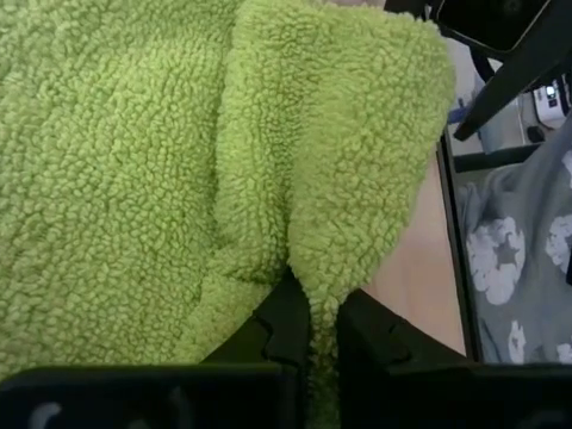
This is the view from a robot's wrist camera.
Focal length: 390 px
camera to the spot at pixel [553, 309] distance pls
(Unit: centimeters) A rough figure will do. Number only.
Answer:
66
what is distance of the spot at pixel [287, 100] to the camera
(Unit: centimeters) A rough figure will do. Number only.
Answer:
11
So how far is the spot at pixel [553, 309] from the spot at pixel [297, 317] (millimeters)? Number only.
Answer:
751
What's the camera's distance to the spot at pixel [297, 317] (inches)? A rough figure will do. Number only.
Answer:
3
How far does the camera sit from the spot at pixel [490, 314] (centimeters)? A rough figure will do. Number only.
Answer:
67
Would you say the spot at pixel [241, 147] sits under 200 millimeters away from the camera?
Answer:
Yes
